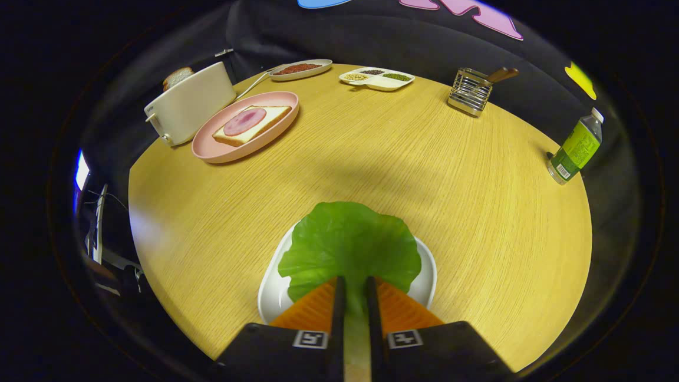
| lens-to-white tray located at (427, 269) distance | 142 millimetres |
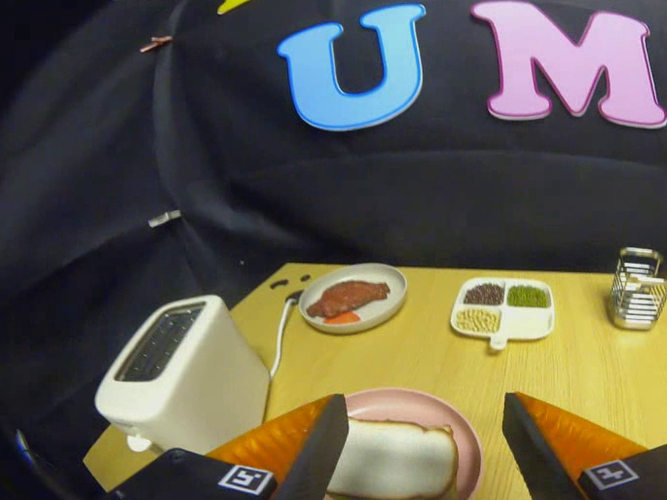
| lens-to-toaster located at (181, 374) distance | 244 millimetres |
